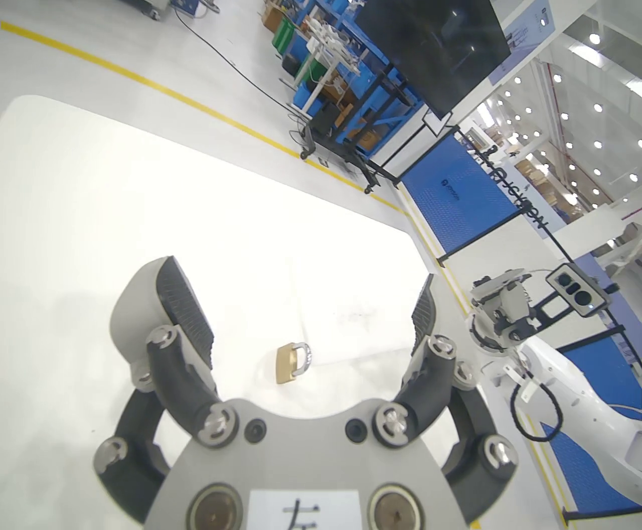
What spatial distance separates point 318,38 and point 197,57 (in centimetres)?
132.2

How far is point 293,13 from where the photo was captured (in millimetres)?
4155

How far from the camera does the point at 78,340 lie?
0.20 metres

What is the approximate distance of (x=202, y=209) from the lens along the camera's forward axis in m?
0.36

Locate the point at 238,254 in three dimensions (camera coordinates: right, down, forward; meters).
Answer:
(-0.110, -0.017, 0.362)

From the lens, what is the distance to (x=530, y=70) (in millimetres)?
4443

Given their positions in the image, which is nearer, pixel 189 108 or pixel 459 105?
pixel 189 108

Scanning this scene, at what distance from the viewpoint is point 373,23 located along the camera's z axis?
1660 mm

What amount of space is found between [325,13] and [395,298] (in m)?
5.18

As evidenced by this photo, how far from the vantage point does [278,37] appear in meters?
3.79

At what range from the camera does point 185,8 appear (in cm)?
240.6

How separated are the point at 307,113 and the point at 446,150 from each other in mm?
1984

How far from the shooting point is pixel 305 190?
2.04 m

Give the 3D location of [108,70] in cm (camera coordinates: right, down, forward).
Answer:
(-124.8, -119.6, 133.4)

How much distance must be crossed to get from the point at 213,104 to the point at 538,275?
11.520 feet

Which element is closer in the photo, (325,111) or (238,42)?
(325,111)

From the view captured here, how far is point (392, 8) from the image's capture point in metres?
1.60

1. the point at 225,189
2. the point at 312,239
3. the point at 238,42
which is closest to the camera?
the point at 225,189

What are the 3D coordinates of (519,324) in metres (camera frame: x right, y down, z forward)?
(0.253, 0.072, 0.280)

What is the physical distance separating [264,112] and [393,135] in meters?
1.73

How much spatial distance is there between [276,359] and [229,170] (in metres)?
0.34

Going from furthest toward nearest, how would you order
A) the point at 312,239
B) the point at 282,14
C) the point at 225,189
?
the point at 282,14 → the point at 312,239 → the point at 225,189

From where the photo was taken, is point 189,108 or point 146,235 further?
point 189,108
